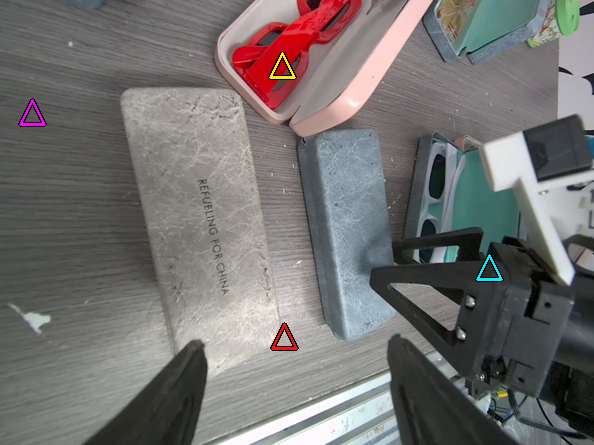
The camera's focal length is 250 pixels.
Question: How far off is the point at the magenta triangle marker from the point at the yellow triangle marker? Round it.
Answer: 6 in

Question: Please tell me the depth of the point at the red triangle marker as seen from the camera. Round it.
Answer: 8 in

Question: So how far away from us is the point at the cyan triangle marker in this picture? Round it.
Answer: 6 in

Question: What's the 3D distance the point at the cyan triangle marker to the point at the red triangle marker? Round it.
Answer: 6 in

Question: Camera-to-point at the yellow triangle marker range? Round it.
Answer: 7 in

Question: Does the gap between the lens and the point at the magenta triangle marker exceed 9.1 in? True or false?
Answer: false

